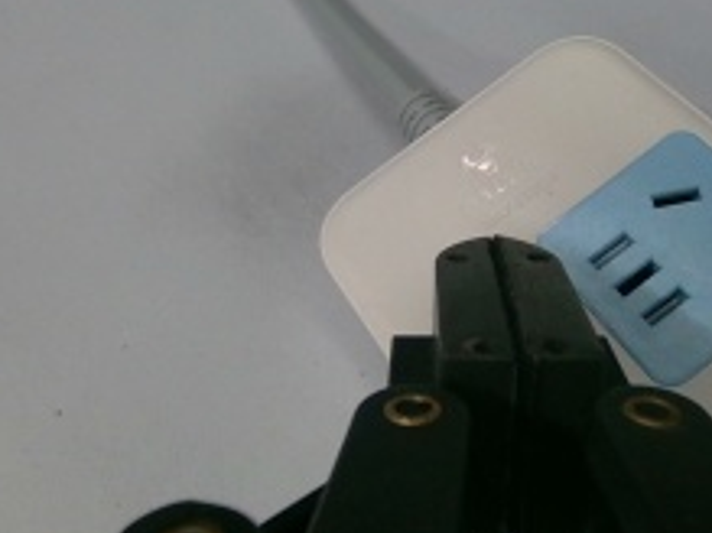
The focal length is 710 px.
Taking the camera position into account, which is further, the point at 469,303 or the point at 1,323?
the point at 1,323

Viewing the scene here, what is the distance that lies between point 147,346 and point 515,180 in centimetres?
10.0

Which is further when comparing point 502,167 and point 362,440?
point 502,167

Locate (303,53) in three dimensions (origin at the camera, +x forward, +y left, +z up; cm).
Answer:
(19.7, 1.4, 5.9)

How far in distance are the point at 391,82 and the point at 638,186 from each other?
0.084 m

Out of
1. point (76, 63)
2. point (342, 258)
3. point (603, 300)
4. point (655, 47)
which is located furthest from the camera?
point (76, 63)

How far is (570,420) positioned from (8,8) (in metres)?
0.262

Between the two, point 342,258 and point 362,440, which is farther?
point 342,258

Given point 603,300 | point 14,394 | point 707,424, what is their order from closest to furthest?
point 707,424 → point 603,300 → point 14,394

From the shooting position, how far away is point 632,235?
111mm

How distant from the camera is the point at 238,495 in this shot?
151 millimetres

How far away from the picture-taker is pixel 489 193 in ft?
0.408

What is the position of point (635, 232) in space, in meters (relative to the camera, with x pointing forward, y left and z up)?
(0.111, -0.046, 0.006)

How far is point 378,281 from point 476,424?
0.172 feet

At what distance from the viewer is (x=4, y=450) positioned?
0.588 feet

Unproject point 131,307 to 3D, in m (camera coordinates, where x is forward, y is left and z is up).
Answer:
(0.183, 0.055, -0.010)

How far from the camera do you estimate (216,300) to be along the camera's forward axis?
17.3 cm

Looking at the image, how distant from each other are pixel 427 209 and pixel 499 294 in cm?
4.5

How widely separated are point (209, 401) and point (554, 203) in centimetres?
8.9

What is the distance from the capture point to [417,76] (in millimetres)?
179

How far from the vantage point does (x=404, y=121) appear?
0.565 feet

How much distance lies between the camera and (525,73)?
0.133m

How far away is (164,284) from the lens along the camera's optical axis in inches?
7.15
